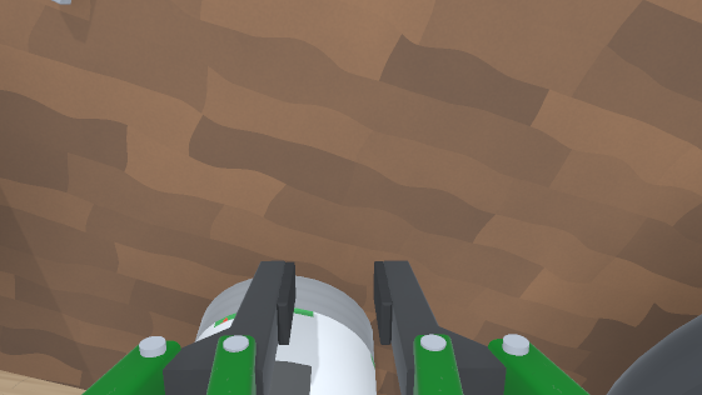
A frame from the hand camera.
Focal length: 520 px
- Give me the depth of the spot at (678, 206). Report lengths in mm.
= 161
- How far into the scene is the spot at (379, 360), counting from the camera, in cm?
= 19.9
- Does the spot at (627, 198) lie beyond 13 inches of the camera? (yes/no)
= No
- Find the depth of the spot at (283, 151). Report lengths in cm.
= 14.9
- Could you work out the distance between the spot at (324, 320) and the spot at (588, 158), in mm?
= 93
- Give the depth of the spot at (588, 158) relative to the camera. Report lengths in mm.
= 151
